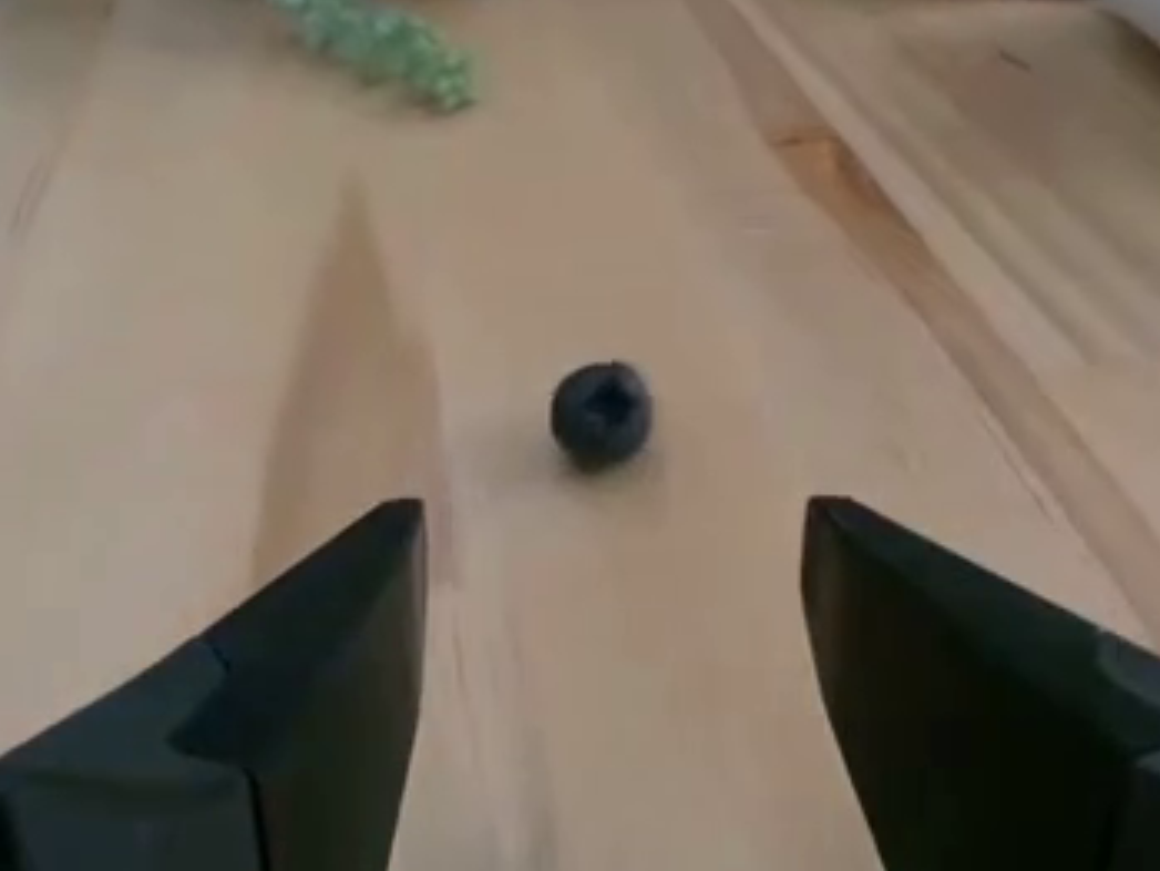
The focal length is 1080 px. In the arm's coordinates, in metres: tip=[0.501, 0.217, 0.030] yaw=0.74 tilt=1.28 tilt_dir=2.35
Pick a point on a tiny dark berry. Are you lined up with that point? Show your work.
Tiny dark berry: pixel (596, 403)
Going straight down, the gripper lands at: (650, 729)
Error right in the picture ≈ -0.004 m
Error up in the picture ≈ 0.048 m
Picture right, in the arm's axes = (cos(yaw), sin(yaw)) = (cos(0.74), sin(0.74)) = (0.738, 0.674)
Picture up, in the arm's axes = (-sin(yaw), cos(yaw)) = (-0.674, 0.738)
Move = error right × picture right + error up × picture up = -0.004 × (0.738, 0.674) + 0.048 × (-0.674, 0.738) = (-0.035, 0.033) m
Target = tip + move = (0.501, 0.217) + (-0.035, 0.033) = (0.466, 0.250) m
Distance to move = √((-0.035)² + 0.033²) = 0.048 m
Lined up (within 0.02 m)? 0.048 ≥ 0.02, so no
